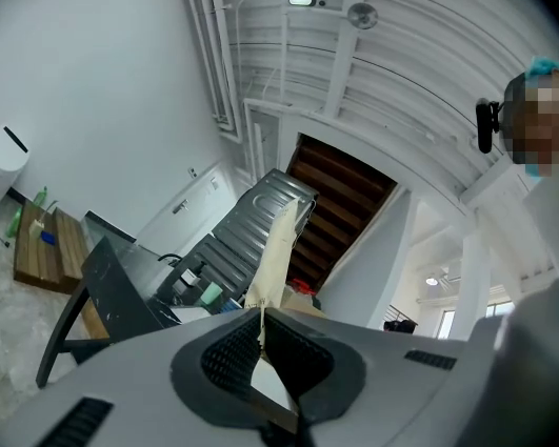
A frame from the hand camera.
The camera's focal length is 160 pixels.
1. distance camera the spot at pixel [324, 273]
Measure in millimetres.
2482 mm
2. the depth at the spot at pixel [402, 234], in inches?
46.4 in
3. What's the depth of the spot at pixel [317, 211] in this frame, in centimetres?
215.9 cm
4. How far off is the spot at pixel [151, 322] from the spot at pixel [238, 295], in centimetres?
75.4 cm
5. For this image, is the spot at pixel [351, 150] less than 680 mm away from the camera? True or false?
False
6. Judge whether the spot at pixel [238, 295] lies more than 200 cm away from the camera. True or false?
False
